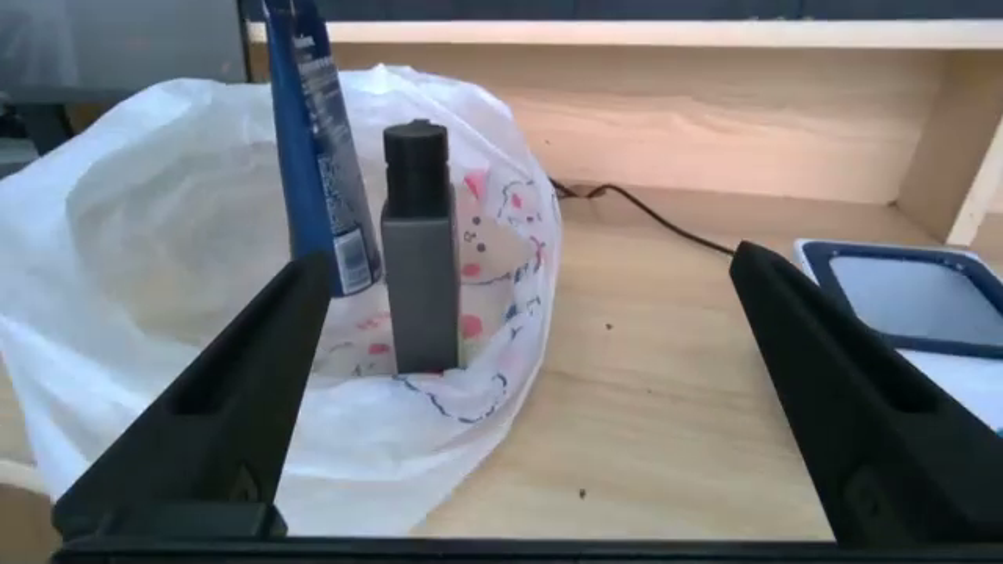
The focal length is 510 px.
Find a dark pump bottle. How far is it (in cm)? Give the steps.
Pixel: (416, 221)
Opposite edges: (384, 249), (454, 244)
Size in pixels = √((454 − 384)² + (249 − 244)²) = 70 px
Actual size ≈ 3.4 cm
Distance from the camera = focal length × actual size / size in pixels = 510 × 3.4 / 70 = 24.8 cm
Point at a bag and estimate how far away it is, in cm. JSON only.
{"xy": [144, 235], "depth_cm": 29.5}
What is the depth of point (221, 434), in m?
0.071
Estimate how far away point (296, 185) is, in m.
0.287
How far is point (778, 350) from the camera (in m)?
0.104
